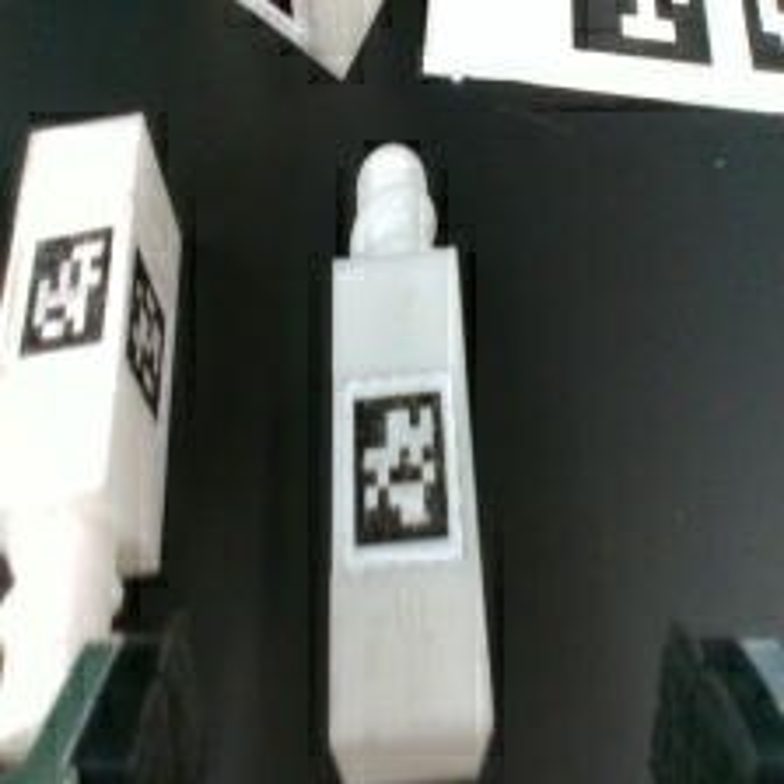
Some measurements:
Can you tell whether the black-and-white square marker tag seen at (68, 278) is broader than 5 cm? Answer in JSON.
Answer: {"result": false}
